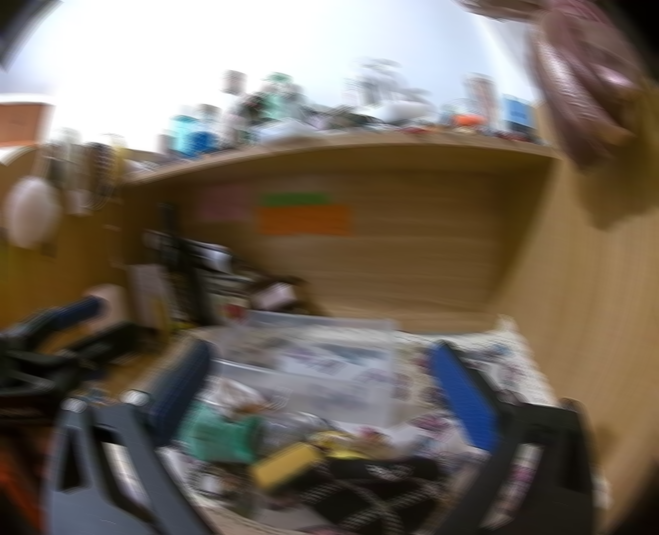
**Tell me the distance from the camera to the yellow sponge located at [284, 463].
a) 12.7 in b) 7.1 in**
b

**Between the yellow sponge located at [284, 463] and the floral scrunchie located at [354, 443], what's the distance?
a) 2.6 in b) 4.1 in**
a

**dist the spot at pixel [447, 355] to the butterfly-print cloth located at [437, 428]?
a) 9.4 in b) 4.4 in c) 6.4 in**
a

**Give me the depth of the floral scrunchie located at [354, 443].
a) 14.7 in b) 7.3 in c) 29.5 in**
b

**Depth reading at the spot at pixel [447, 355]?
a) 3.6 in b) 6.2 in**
a

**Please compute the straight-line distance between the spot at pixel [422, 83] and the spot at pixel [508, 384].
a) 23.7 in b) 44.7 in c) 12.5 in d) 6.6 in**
a

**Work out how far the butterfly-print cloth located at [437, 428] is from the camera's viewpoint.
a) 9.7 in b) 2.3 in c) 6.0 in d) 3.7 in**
a

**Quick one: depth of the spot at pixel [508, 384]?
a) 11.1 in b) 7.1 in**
a

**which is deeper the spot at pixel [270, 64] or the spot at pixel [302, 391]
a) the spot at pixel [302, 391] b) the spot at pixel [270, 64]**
b

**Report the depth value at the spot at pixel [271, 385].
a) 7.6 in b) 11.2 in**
b

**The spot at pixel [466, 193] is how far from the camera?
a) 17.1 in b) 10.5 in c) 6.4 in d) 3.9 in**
a

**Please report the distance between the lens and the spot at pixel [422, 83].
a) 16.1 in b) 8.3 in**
a

